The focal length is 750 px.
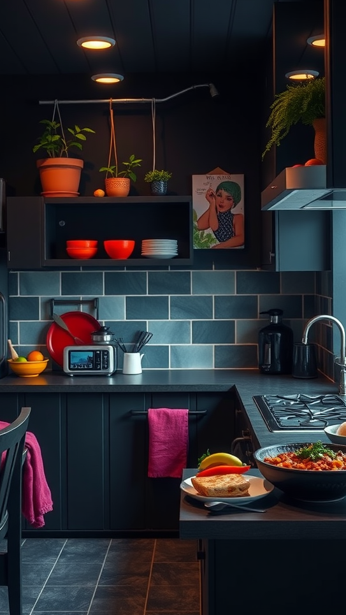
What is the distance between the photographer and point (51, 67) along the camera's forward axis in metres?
4.19

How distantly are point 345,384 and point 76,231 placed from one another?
73.7 inches

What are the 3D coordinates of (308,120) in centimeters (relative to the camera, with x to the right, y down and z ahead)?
(48, -66, 263)

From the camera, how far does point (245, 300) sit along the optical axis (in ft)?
14.4

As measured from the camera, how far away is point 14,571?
265cm

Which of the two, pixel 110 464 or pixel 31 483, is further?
pixel 110 464

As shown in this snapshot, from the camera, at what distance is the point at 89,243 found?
4.17m

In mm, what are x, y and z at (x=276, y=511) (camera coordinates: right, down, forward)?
(247, 484, 1774)

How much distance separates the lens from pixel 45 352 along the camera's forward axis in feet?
14.5

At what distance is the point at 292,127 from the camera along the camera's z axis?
10.7 feet

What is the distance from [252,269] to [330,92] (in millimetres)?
2198

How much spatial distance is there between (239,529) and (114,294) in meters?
2.81

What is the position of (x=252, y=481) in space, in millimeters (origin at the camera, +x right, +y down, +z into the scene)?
(206, 454, 1949)

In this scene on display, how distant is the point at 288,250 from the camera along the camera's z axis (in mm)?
3770

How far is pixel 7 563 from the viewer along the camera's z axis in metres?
2.65

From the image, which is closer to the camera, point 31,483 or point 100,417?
point 31,483

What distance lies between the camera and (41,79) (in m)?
4.35

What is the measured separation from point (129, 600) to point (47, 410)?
1100mm

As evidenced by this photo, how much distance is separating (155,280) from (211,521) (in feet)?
9.07

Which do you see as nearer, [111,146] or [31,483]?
[31,483]

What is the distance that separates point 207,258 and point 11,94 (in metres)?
1.50
